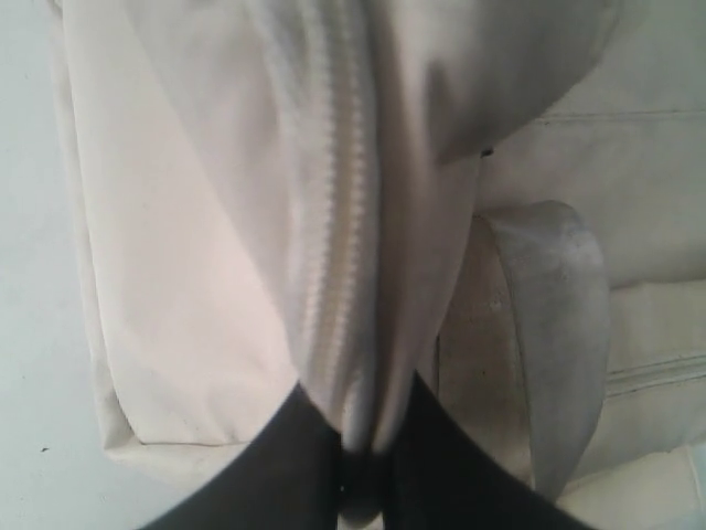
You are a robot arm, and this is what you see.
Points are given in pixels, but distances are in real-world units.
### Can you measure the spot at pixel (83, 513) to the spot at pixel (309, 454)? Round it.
approximately 20 cm

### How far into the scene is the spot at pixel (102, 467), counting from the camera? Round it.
approximately 23 cm

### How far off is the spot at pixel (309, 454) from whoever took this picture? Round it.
approximately 7 cm

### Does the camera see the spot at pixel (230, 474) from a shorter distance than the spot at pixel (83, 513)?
yep

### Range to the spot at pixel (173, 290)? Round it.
approximately 23 cm

